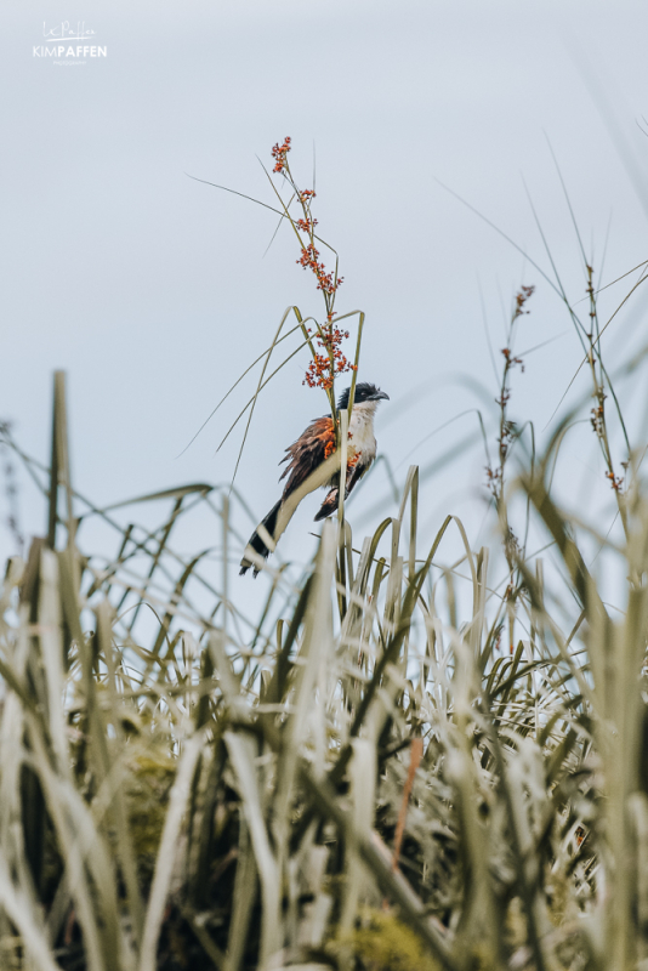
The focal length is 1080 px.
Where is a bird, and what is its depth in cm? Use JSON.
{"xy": [314, 461], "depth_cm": 166.4}
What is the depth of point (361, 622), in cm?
84.3
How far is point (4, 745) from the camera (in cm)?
71.8
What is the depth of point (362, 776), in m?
0.71
